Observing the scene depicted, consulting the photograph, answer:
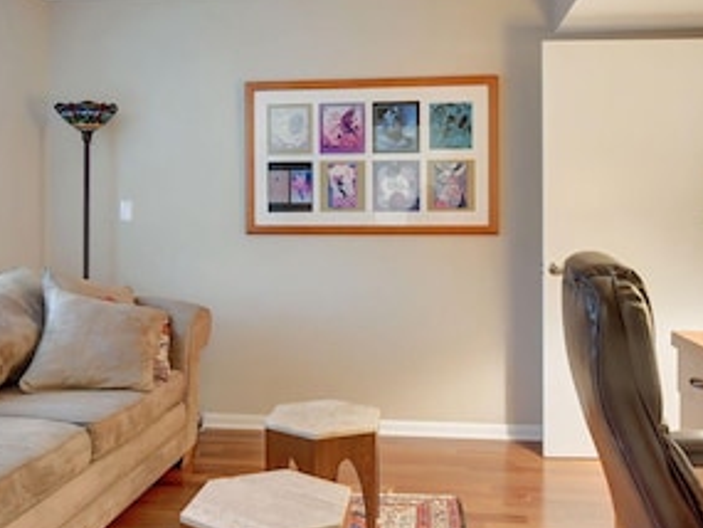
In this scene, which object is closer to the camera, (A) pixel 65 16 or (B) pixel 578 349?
(B) pixel 578 349

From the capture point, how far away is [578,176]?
338cm

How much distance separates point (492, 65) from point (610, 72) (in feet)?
1.95

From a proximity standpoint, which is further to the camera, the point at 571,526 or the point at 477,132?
the point at 477,132

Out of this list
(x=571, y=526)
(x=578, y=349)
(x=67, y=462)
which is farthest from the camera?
(x=571, y=526)

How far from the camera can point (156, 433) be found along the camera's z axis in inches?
115

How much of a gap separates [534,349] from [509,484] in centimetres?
80

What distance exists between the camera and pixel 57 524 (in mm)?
2268

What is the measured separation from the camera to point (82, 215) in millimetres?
3924

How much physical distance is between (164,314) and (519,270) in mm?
1786

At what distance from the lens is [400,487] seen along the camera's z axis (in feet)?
10.3

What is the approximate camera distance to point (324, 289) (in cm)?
383

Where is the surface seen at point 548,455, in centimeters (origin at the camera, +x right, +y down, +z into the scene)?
(93, 88, 351)

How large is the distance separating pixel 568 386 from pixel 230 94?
7.46ft

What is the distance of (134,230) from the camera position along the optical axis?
3929 mm

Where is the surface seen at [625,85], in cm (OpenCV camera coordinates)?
(130, -86, 332)

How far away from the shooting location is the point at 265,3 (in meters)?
3.72

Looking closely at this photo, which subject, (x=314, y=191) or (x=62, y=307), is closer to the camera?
(x=62, y=307)

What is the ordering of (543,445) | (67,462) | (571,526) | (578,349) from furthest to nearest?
(543,445) → (571,526) → (67,462) → (578,349)

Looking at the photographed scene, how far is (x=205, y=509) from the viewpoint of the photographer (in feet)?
5.82

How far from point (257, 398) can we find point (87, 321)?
4.10 feet

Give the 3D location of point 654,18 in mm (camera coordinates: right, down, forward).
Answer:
(1459, -1190, 3330)

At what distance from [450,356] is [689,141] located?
1.57 m
